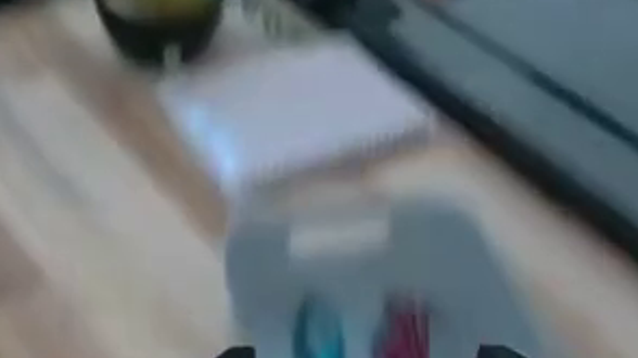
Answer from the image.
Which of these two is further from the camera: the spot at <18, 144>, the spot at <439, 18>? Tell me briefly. The spot at <439, 18>.
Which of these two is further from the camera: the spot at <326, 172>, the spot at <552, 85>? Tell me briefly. The spot at <552, 85>.
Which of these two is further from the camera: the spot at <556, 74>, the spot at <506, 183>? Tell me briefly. The spot at <556, 74>.
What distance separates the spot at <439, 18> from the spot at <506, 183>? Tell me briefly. 6 feet
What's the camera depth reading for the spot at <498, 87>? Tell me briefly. Roughly 7 feet.
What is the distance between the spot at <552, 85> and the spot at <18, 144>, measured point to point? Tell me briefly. It's about 6 feet.
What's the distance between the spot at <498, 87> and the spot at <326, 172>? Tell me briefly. About 6 feet.
